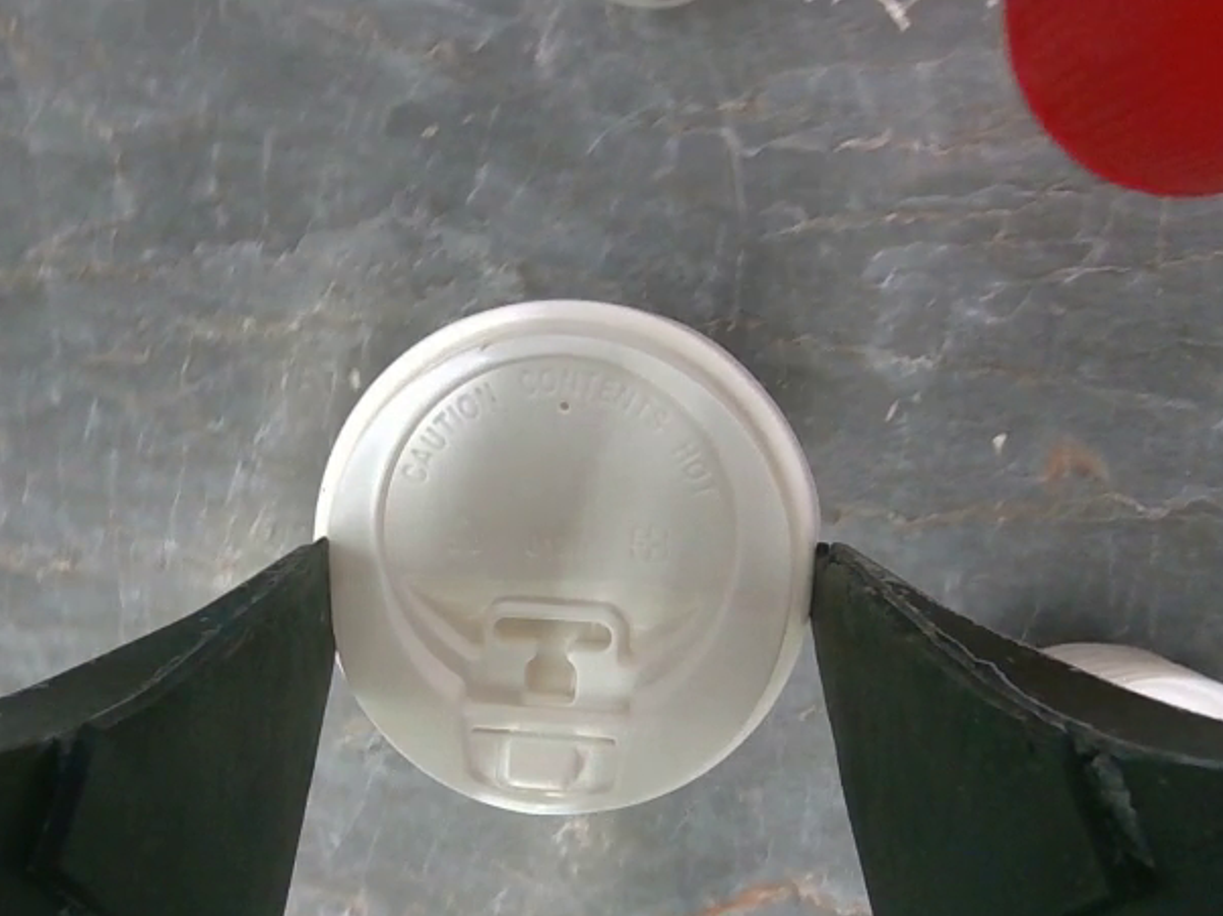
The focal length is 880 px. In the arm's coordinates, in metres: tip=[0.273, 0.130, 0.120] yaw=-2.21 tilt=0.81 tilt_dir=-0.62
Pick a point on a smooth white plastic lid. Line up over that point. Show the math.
Smooth white plastic lid: pixel (567, 512)
Spot straight below the gripper: (575, 562)
Error right in the image ≈ -0.001 m
Error up in the image ≈ 0.009 m
Image right, in the arm's axes = (cos(yaw), sin(yaw)) = (cos(-2.21), sin(-2.21)) = (-0.597, -0.803)
Image up, in the arm's axes = (-sin(yaw), cos(yaw)) = (0.803, -0.597)
Move = error right × image right + error up × image up = -0.001 × (-0.597, -0.803) + 0.009 × (0.803, -0.597) = (0.008, -0.005) m
New position = tip + move = (0.273, 0.130) + (0.008, -0.005) = (0.281, 0.125) m
Distance to move = √(0.008² + (-0.005)²) = 0.009 m
Lined up before the move (within 0.02 m)? 0.009 < 0.02, so yes
